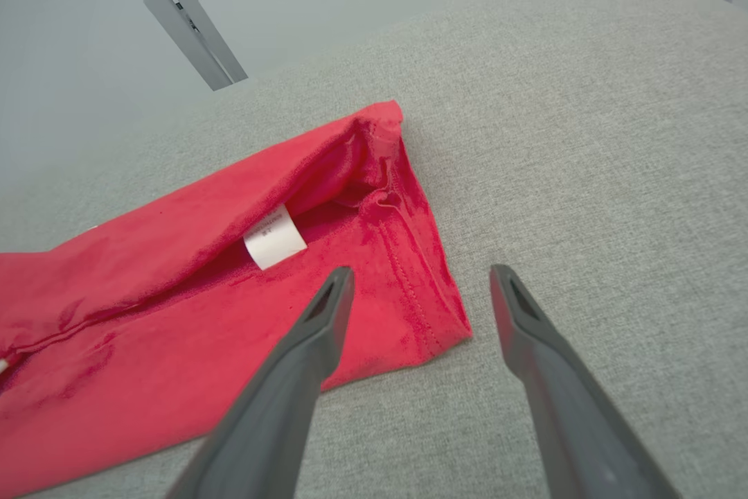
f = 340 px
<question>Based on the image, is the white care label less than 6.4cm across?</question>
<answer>Yes.</answer>
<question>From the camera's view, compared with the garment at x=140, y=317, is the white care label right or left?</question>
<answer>Right.</answer>
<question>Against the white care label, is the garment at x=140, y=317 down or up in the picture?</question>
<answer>Down.</answer>
